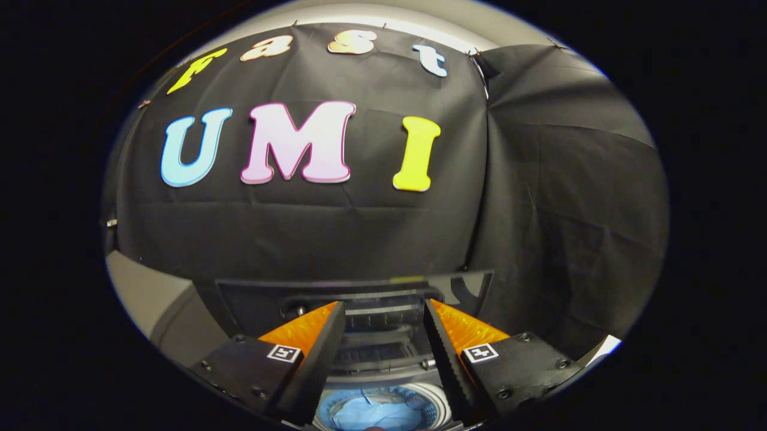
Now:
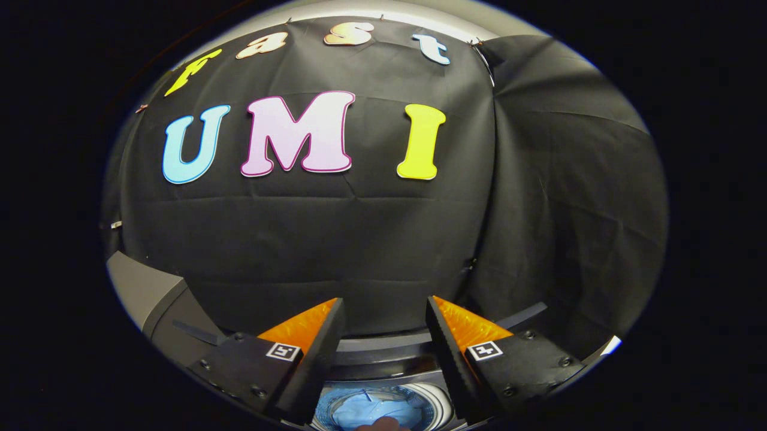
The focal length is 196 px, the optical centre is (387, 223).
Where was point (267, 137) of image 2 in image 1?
[268, 145]
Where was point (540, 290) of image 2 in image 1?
[529, 295]
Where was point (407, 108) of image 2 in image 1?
[405, 120]
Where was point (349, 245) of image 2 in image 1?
[346, 252]
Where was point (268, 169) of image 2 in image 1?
[268, 176]
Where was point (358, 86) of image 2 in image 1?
[358, 97]
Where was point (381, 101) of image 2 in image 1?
[380, 113]
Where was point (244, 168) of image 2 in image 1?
[244, 174]
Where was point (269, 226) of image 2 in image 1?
[267, 233]
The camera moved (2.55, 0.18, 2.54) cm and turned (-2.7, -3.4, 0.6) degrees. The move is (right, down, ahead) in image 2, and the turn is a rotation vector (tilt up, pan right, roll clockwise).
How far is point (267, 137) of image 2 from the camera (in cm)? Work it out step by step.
Same point in image 1: (268, 145)
Lens distortion: too large to triangulate
Estimated depth ~ 47.1 cm
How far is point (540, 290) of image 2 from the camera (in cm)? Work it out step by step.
Same point in image 1: (529, 295)
Lens distortion: too large to triangulate
Estimated depth ~ 51.4 cm
